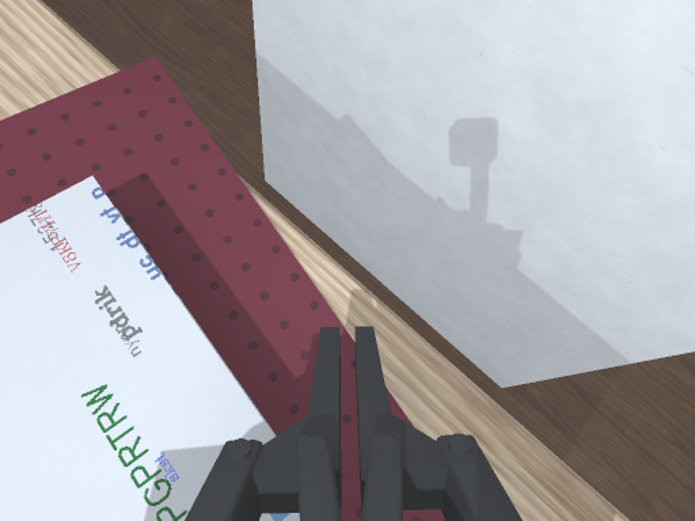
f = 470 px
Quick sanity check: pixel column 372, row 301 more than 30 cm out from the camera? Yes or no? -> no
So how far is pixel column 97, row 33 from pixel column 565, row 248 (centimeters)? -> approximately 134.6 cm
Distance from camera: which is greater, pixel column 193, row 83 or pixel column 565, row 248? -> pixel column 193, row 83
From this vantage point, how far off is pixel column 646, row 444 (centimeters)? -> approximately 111.7 cm
